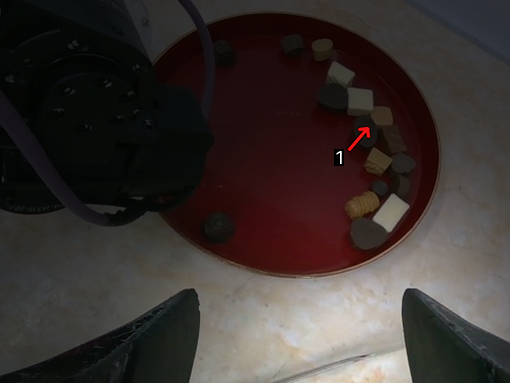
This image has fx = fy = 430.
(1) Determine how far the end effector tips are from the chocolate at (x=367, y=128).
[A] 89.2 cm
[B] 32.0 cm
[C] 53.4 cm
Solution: [B]
